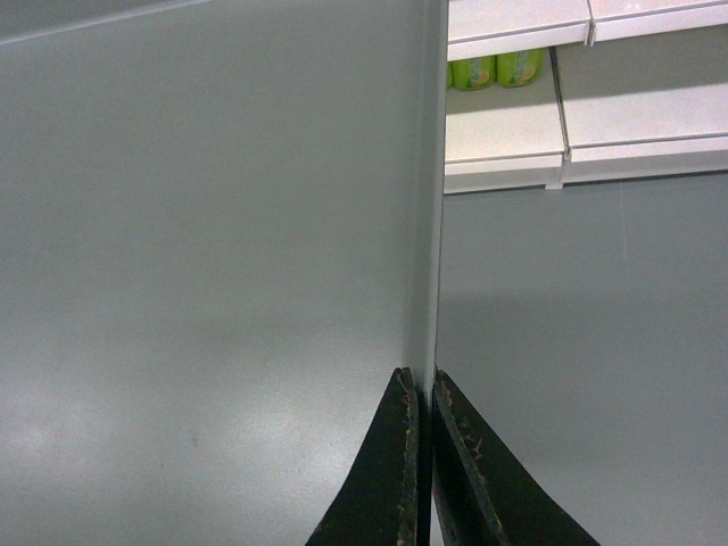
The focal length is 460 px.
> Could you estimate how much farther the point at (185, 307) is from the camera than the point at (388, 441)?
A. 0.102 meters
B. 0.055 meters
B. 0.055 meters
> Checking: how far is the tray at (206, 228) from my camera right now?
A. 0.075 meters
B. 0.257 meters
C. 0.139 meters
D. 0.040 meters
C. 0.139 meters
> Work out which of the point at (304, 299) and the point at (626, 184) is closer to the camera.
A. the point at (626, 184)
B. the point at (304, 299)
B. the point at (304, 299)
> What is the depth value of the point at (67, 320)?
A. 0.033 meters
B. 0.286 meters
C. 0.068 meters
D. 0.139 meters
D. 0.139 meters
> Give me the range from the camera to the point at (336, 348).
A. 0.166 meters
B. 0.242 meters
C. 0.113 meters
C. 0.113 meters
